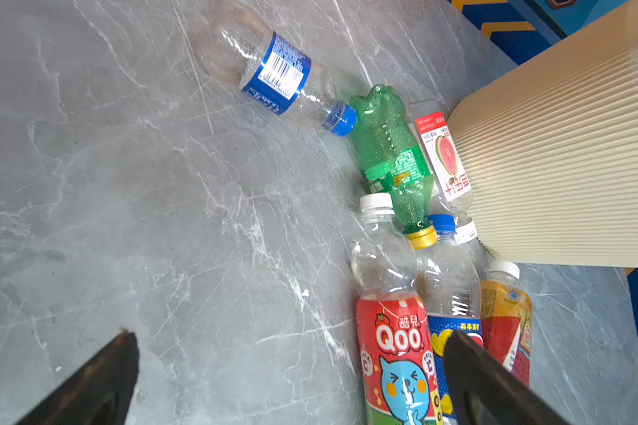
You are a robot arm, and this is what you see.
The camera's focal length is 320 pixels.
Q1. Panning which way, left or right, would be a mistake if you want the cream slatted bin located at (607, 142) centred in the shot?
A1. left

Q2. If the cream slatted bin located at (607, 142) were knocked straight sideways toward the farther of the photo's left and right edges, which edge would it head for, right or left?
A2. left

